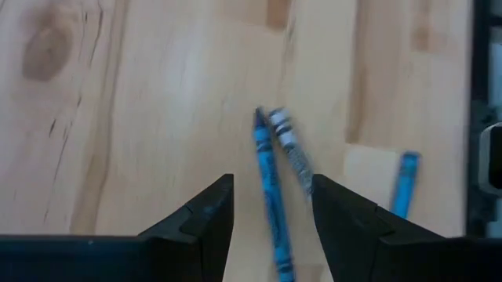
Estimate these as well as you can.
What's the distance to the grey-white paper-wrapped crayon at (x=279, y=114) from the camera position in cm?
approx. 13.3 centimeters
Estimate the distance between the fingertips and the blue crayon at (x=283, y=258). Use cm.
approx. 4.2 centimeters
You're looking through the wrist camera. How would you move to aim straight at the grey-white paper-wrapped crayon at (x=279, y=114) in cm?
right by 0.4 centimeters, then up by 2.4 centimeters
